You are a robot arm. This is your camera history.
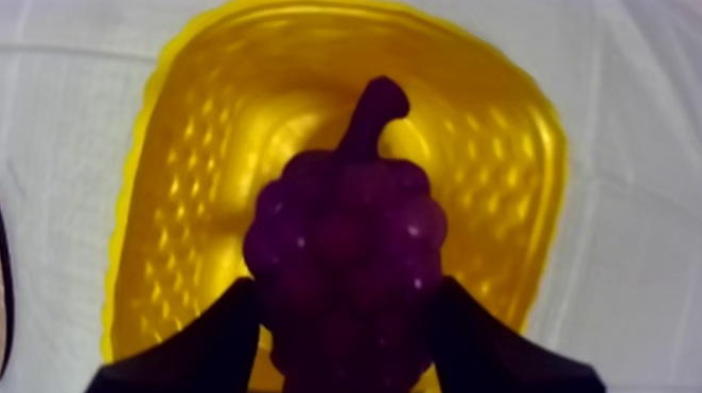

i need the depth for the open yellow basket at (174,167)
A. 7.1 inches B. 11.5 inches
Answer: A
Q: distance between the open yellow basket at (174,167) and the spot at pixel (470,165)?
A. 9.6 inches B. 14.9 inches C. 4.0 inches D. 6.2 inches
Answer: D
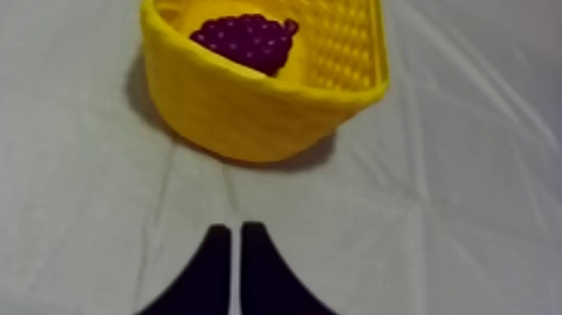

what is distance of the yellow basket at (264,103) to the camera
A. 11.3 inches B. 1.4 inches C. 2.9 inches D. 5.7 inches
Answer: A
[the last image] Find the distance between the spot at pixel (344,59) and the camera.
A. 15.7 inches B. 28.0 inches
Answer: A
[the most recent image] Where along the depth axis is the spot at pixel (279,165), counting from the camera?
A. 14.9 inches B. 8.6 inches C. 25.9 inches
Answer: A
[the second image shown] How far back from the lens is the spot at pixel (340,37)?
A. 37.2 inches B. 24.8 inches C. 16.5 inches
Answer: C
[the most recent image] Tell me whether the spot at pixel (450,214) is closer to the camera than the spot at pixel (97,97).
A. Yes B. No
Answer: B
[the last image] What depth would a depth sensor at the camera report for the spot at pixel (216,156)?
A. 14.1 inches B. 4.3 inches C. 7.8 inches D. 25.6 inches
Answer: A
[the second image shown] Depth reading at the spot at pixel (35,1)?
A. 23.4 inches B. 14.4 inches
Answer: B
